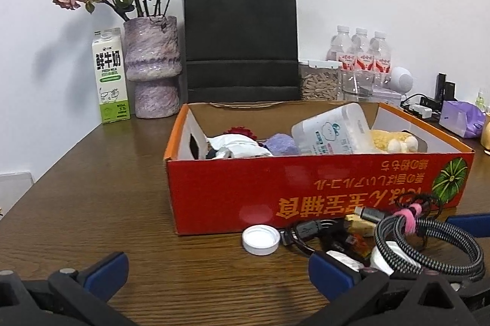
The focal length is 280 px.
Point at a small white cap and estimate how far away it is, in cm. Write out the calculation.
Pixel: (260, 239)
Edges: (241, 240), (280, 240)
Span in the image = 280 - 241 = 39 px
Physical span: about 3.1 cm
Distance from the camera = focal length * physical span / span in the image = 280 * 3.1 / 39 = 22.3 cm
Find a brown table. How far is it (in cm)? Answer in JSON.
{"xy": [70, 203], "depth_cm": 31.3}
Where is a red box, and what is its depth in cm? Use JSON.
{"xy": [316, 191], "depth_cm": 22.9}
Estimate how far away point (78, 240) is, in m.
0.250
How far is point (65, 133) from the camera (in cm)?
77.4
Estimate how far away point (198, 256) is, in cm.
22.7
